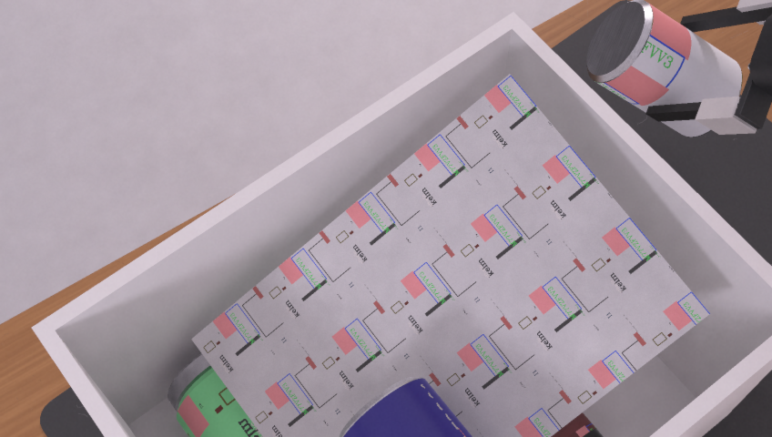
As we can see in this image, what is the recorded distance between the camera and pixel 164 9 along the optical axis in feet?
6.884

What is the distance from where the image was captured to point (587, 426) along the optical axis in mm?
839

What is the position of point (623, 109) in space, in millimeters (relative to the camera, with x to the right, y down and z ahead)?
(220, -101, 1026)

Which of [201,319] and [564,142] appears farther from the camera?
[201,319]

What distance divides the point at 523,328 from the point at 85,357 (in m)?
0.299

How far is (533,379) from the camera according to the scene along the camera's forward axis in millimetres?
751

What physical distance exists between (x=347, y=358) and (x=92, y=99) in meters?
1.367

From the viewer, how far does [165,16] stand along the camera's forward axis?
2091 millimetres

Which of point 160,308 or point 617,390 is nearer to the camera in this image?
point 160,308

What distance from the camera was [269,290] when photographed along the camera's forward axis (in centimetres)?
79.2

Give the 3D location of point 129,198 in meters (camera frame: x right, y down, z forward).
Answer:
(-0.445, -0.034, 1.919)

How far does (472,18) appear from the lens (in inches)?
82.18

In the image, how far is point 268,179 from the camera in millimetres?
744

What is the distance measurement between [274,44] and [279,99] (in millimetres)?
123

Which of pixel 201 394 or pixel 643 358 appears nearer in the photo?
pixel 643 358

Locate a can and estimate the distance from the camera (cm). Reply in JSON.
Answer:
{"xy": [659, 63], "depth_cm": 86.2}

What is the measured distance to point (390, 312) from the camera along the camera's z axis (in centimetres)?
77.4

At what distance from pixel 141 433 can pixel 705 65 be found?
0.539 metres
